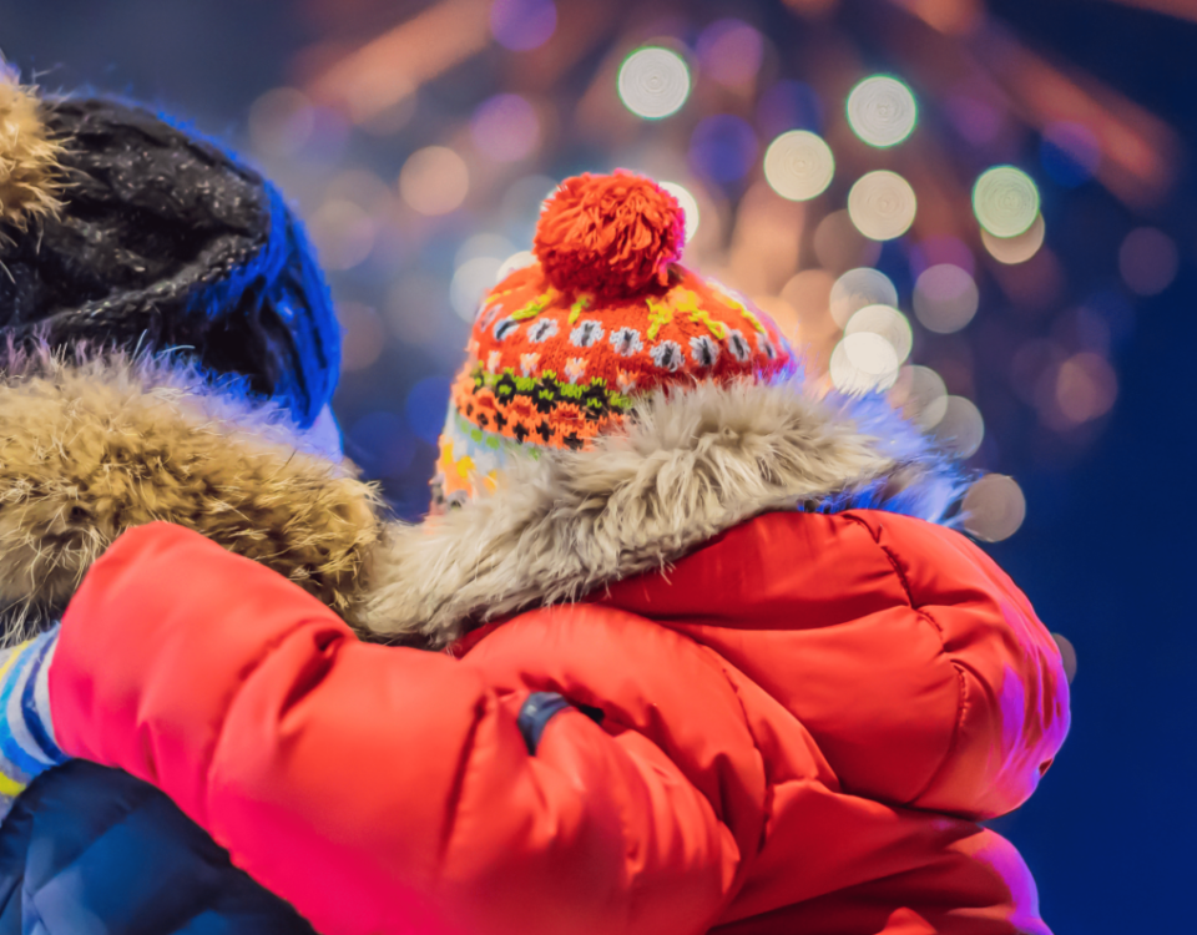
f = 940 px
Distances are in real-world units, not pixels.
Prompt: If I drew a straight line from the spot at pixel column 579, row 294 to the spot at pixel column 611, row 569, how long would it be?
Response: Best guess: 16.7 centimeters.

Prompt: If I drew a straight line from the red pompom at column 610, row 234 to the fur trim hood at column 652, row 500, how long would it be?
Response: Best guess: 15.8 centimeters.

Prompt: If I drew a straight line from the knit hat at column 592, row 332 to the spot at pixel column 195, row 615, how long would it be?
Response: Best guess: 24.0 centimeters.

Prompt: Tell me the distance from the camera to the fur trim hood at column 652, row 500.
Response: I'd say 43.1 centimeters.

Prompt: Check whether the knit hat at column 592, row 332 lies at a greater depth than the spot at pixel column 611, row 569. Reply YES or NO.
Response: YES

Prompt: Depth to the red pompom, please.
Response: 50.2 centimeters from the camera.

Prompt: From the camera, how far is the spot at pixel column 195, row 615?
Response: About 35.0 centimeters.

